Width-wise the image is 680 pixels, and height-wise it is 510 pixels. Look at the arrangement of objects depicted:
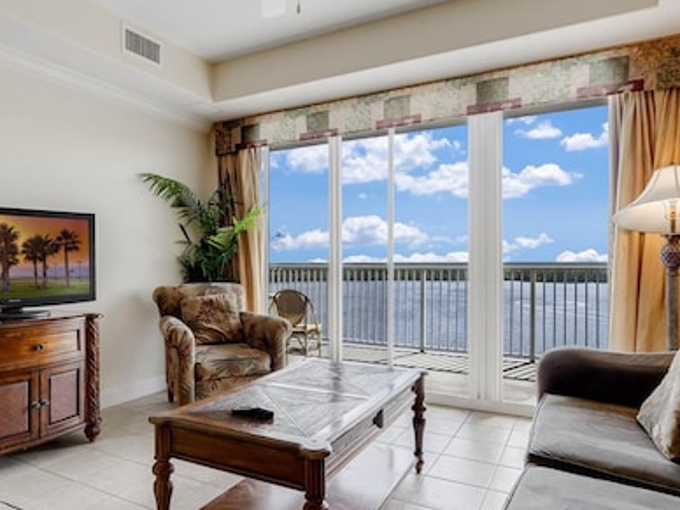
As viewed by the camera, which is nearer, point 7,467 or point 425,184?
point 7,467

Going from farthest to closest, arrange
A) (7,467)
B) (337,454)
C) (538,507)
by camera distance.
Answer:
(7,467)
(337,454)
(538,507)

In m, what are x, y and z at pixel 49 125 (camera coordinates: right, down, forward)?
(-2.00, -0.89, 3.19)

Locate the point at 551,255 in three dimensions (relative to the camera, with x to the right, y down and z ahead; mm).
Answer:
(1696, 5, 3899)

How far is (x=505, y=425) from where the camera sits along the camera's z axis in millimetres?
3234

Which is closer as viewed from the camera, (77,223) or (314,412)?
(314,412)

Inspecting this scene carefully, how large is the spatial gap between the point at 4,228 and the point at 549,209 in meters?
3.67

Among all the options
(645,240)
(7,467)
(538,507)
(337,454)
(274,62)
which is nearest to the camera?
(538,507)

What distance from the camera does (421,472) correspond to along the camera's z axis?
2.49 meters

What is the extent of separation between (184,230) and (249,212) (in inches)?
25.3

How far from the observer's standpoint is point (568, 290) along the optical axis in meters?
4.30

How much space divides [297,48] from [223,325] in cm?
221

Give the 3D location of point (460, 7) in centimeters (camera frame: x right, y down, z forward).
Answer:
(75, -155, 305)

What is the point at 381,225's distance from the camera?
402 cm

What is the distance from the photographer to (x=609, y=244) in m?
3.20

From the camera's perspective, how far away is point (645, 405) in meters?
1.95

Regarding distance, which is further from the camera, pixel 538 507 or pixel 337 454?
pixel 337 454

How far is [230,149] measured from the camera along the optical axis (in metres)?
4.43

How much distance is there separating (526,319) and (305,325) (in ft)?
6.85

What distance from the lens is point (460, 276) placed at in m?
4.80

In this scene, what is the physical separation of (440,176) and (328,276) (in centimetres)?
125

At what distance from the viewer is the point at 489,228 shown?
349 centimetres

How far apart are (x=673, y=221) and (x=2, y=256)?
372 centimetres
